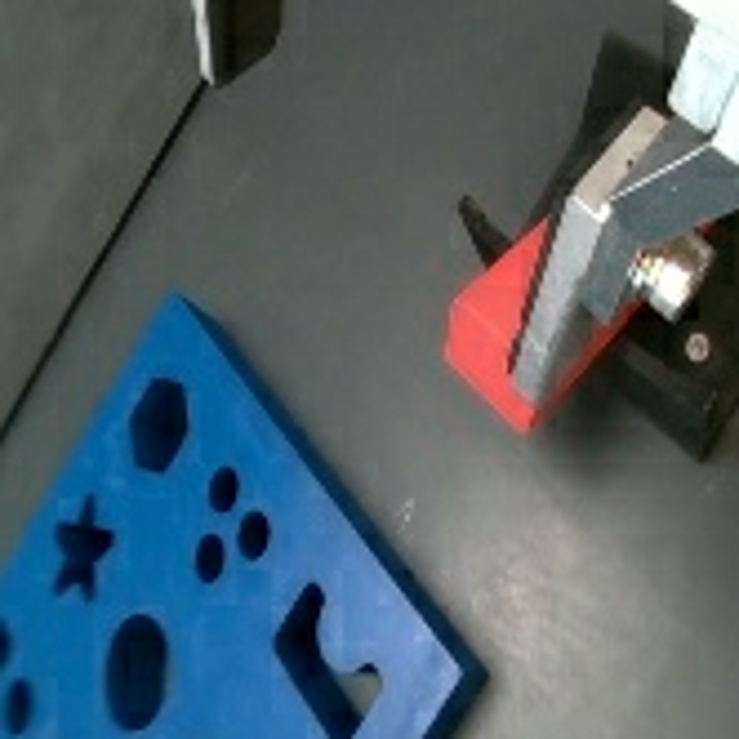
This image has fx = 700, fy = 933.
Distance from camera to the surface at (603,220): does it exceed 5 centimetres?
yes
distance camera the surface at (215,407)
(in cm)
roughly 37.1 centimetres
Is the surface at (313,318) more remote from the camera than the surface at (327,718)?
yes
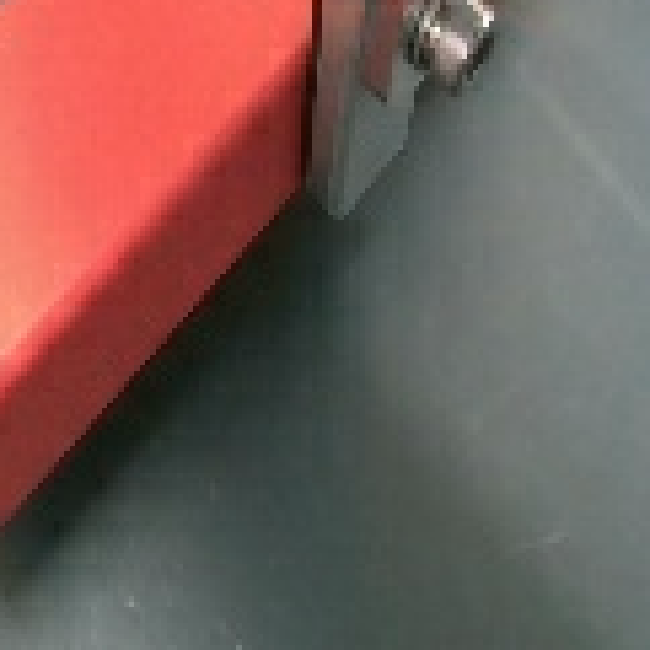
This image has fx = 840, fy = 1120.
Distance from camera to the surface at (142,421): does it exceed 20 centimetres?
no
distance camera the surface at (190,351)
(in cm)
roughly 14.7 centimetres
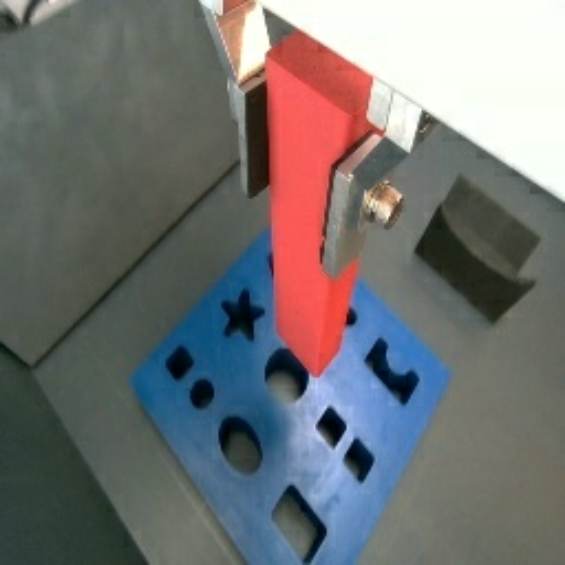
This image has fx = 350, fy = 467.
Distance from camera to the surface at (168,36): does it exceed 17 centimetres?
yes
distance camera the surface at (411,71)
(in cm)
roughly 7.3 centimetres
